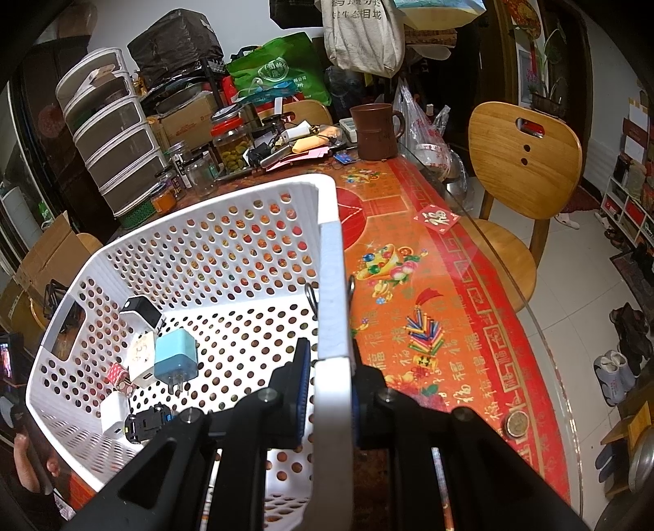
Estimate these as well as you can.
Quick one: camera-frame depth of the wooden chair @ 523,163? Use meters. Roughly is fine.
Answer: The wooden chair @ 523,163 appears at a camera distance of 0.55 meters.
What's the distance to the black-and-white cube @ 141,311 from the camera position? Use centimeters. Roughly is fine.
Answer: Along the camera's viewing axis, the black-and-white cube @ 141,311 is 24 centimeters out.
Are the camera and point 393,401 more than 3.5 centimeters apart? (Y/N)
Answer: Y.
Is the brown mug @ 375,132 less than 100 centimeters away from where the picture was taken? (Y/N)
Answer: Y.
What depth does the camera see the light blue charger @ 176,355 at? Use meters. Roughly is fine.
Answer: The distance between the lens and the light blue charger @ 176,355 is 0.20 meters.
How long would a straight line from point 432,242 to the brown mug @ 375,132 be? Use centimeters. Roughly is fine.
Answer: Going straight from point 432,242 to the brown mug @ 375,132 covers 30 centimeters.
